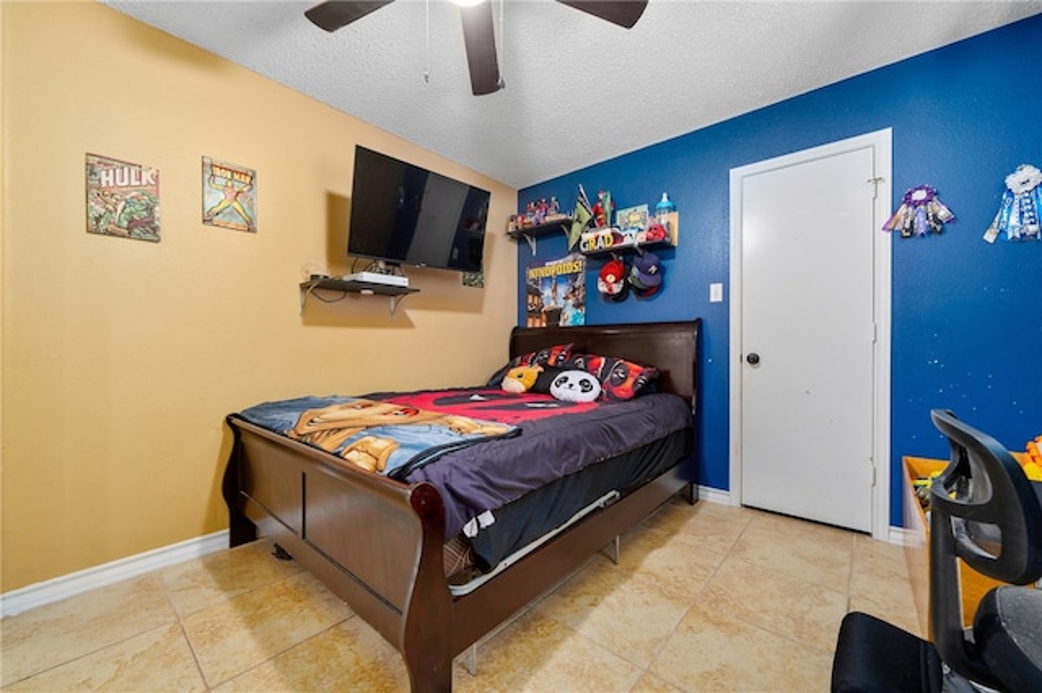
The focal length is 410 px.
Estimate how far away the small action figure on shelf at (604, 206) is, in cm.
325.8
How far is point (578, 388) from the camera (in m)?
2.605
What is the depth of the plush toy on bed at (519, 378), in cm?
297.9
